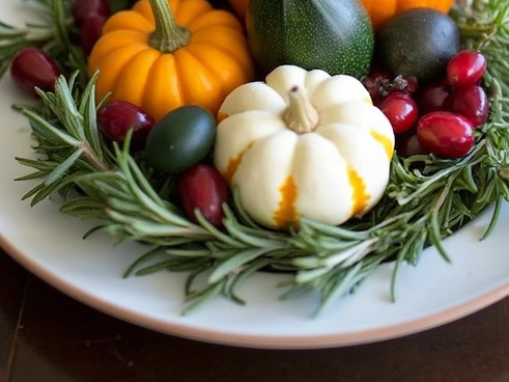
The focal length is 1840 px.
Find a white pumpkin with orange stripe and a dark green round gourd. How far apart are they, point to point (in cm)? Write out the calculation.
White pumpkin with orange stripe: pixel (303, 147), depth ≈ 72.4 cm
Dark green round gourd: pixel (307, 19), depth ≈ 76.2 cm
Difference in the image plane ≈ 4.8 cm
Depth difference = 76.2 - 72.4 = 3.8 cm
Distance = √(difference in the image plane² + depth difference²) = √(4.8² + 3.8²) = 6.1 cm
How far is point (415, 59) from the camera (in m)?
0.790
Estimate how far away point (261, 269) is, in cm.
73.2
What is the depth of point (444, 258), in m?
0.723
